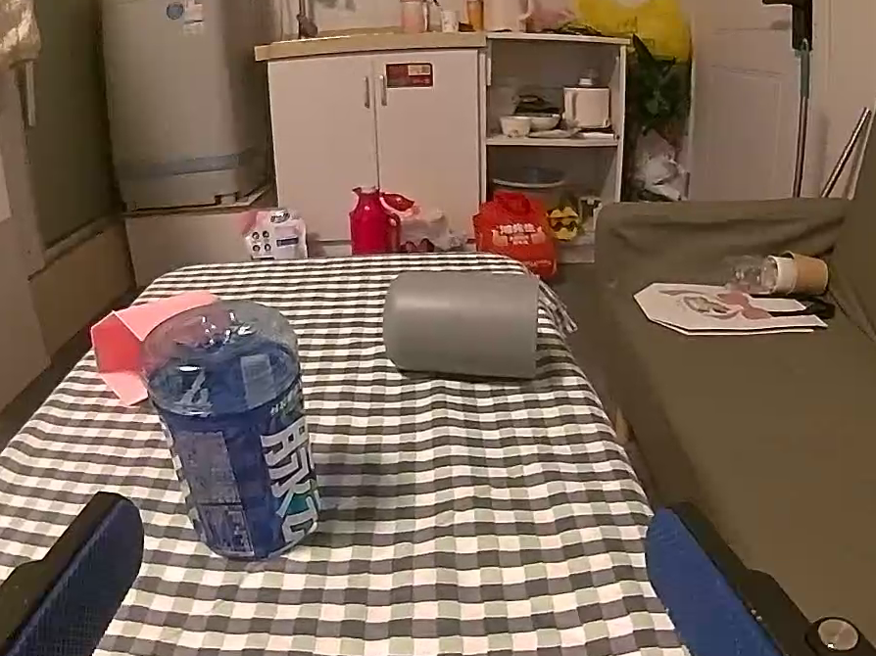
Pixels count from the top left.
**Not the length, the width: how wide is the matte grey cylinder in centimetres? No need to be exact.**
7

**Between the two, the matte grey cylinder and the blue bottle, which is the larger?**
blue bottle

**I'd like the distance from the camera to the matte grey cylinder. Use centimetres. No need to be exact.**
39

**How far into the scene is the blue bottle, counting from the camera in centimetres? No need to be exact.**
24

